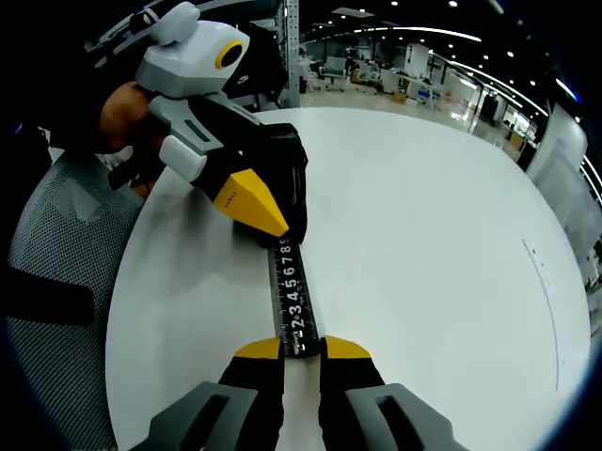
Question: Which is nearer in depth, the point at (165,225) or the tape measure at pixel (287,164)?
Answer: the tape measure at pixel (287,164)

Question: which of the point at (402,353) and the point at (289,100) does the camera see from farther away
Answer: Farther: the point at (289,100)

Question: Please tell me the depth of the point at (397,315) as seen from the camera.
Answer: Around 13.2 cm.

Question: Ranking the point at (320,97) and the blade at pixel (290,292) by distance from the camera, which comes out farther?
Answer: The point at (320,97) is further away.

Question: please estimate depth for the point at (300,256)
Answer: Looks like 14.8 cm.

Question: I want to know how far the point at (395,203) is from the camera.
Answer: 19.6 cm or so.

